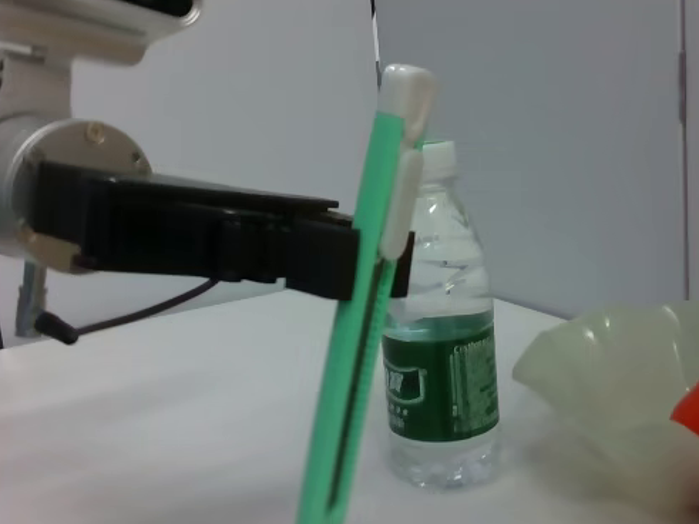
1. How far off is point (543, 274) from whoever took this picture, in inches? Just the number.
28.8
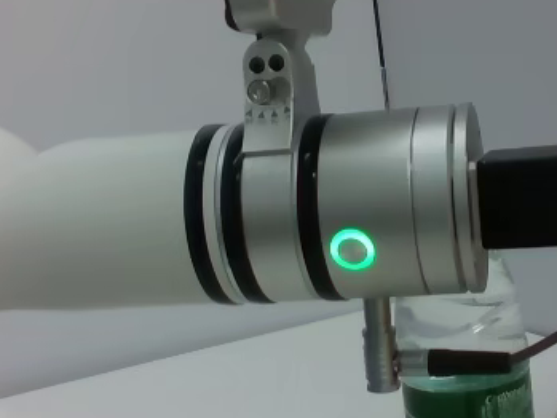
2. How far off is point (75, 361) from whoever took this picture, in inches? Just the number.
33.1
